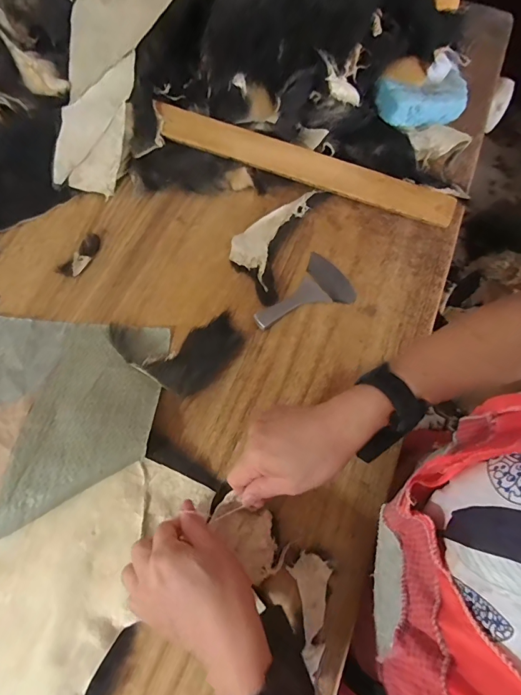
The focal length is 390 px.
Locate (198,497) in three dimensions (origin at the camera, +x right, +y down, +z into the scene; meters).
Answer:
(-0.065, 0.159, 0.411)

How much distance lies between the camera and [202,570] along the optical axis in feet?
1.02

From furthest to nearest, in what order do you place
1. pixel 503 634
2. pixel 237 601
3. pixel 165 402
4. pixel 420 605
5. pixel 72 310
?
pixel 72 310
pixel 165 402
pixel 237 601
pixel 420 605
pixel 503 634

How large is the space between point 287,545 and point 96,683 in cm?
20.6

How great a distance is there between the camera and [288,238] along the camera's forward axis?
1.810ft

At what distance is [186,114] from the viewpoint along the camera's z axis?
562mm

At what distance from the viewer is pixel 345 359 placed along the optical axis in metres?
0.49

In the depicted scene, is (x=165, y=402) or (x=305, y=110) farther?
(x=305, y=110)

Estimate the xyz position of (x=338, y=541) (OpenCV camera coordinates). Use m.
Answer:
(0.082, 0.202, 0.404)

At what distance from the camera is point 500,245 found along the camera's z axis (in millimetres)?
1751

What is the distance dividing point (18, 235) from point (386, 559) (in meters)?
0.59

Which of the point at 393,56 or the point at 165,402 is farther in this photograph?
the point at 393,56

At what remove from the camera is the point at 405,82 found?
57.8 centimetres

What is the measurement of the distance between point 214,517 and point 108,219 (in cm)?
42.7

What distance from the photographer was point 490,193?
2.04 meters

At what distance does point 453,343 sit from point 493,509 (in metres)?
0.16

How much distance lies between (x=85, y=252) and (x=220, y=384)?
10.34 inches

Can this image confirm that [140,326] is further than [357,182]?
No

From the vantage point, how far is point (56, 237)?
533mm

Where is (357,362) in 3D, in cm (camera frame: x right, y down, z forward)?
(12.2, 1.9, 49.0)

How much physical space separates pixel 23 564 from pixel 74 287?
1.051ft

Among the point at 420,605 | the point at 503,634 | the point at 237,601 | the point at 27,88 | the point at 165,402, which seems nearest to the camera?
the point at 503,634

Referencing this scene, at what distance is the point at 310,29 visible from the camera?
0.54 m
